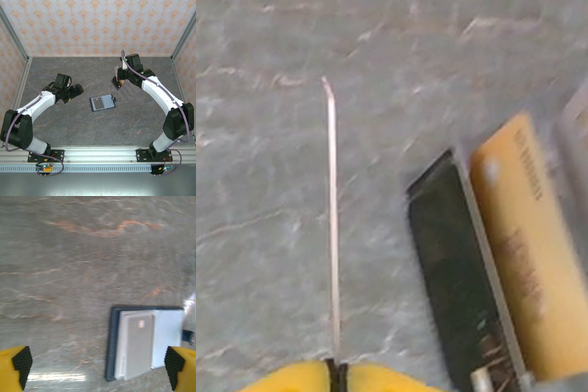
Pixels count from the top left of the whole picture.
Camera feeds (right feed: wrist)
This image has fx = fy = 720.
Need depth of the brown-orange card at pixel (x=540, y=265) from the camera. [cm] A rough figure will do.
about 25 cm
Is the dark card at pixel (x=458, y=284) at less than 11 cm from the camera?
no
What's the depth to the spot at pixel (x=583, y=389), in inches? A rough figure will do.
about 11 in
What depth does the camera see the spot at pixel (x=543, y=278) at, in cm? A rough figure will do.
about 25 cm
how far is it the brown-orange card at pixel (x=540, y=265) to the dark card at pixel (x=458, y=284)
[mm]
about 36 mm
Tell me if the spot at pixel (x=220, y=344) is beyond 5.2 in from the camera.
yes
